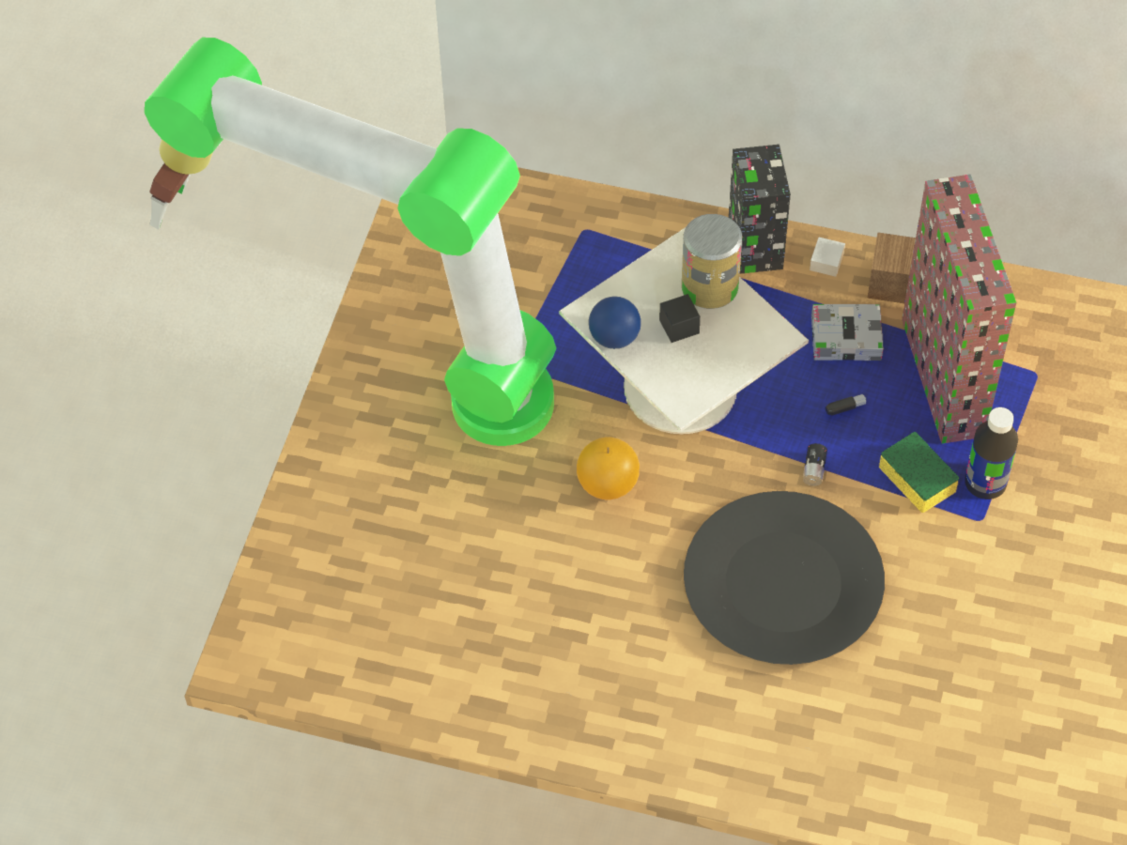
The distance between the camera and the sponge at (918, 471) comes out to 307 cm.
Along the camera's viewing axis, the battery at (814, 465) is 309 cm out.
Relative to the camera, the box at (847, 331) sits at a depth of 321 cm.
Given the ball at (614, 322) and the point at (117, 106), the farther one from the lens is the point at (117, 106).
In camera coordinates, the point at (88, 577) has a depth of 383 cm.
The straight-line distance between the ball at (614, 322) and the battery at (814, 465) is 33 cm.
Looking at the point at (127, 185) and the point at (942, 209), the camera sits closer to the point at (942, 209).
The point at (677, 420) has a depth from the camera of 300 cm.
